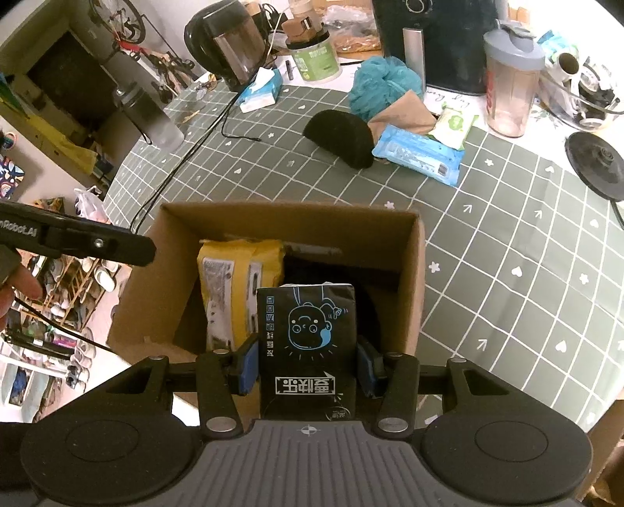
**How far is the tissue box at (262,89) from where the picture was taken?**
53.9 cm

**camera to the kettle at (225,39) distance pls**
50.8 cm

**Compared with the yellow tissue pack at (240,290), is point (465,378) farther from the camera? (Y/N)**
N

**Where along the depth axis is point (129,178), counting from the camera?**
66.7 cm

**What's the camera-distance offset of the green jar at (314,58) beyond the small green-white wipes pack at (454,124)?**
12.5 cm

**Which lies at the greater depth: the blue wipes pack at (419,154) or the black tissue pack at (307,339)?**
the blue wipes pack

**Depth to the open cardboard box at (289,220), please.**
22.4 cm

